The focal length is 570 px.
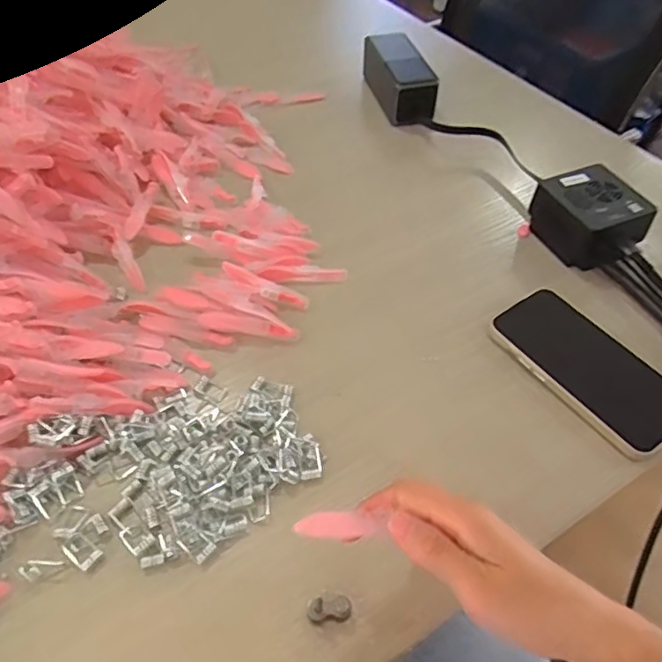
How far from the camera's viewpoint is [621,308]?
470 millimetres

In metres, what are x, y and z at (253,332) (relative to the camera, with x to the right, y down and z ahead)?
(-0.060, 0.001, 0.444)

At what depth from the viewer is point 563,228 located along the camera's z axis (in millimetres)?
493

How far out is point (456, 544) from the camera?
10.79 inches

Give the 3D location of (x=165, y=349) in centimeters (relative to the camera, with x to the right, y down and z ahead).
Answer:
(-12.7, 1.4, 43.3)

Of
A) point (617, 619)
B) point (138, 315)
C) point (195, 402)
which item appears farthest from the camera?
point (138, 315)

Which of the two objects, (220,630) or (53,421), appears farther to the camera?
(53,421)

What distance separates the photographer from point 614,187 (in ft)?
1.607

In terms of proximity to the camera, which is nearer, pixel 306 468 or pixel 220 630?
pixel 220 630

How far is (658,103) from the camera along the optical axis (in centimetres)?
177.0

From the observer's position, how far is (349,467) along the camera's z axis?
0.379 m

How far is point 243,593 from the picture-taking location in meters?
0.331

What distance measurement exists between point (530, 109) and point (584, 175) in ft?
0.789

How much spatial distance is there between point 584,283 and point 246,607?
1.204 ft

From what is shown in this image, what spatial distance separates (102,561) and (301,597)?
12.2cm

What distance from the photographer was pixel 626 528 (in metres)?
0.886

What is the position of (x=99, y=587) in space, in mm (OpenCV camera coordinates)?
(-136, 151, 333)

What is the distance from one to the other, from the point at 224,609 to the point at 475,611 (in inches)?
5.79

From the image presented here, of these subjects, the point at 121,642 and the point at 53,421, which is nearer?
the point at 121,642

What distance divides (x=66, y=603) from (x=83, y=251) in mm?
295

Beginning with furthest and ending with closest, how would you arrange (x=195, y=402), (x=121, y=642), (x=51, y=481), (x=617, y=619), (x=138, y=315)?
(x=138, y=315), (x=195, y=402), (x=51, y=481), (x=121, y=642), (x=617, y=619)

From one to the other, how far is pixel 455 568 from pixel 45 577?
9.42 inches

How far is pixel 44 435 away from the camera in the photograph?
37.1 centimetres
